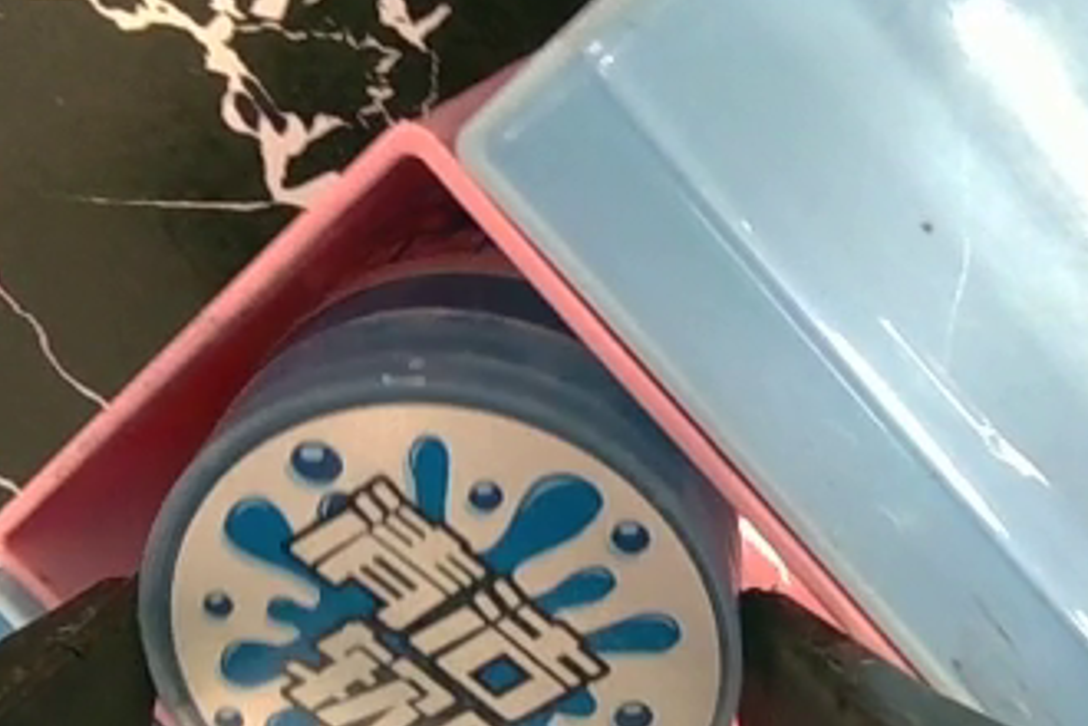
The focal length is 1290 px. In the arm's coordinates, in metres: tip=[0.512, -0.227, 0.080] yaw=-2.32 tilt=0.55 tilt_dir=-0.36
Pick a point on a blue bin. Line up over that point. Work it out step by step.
Blue bin: pixel (1027, 160)
Going straight down, the gripper lands at: (440, 601)
Error right in the picture: about 0.065 m
Error up in the picture: about 0.046 m
Picture right, in the arm's axes = (cos(yaw), sin(yaw)) = (cos(-2.32), sin(-2.32)) = (-0.681, -0.732)
Picture up, in the arm's axes = (-sin(yaw), cos(yaw)) = (0.732, -0.681)
Move = error right * picture right + error up * picture up = 0.065 * (-0.681, -0.732) + 0.046 * (0.732, -0.681) = (-0.011, -0.079) m
Goal = tip + move = (0.512, -0.227) + (-0.011, -0.079) = (0.501, -0.306) m
Length of the move = sqrt((-0.011)^2 + (-0.079)^2) = 0.080 m
Lined up before the move (within 0.02 m)? 0.080 >= 0.02, so no
